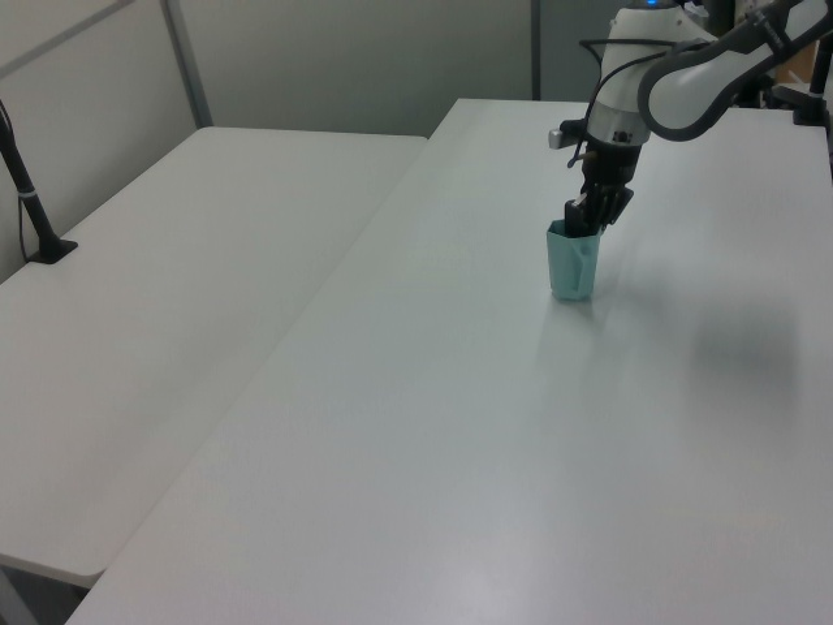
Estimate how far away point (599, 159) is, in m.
1.109
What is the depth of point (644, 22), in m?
0.996
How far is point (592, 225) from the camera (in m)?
1.176
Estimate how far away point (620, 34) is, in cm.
101.9
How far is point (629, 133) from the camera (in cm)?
107.1
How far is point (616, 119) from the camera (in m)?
1.064
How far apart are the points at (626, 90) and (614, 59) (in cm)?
4.3
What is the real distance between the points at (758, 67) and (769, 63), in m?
0.012
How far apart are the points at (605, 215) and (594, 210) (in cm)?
2.8
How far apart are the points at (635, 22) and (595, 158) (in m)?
0.188
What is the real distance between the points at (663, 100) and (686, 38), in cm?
12.6
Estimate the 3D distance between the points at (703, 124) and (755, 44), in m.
0.101
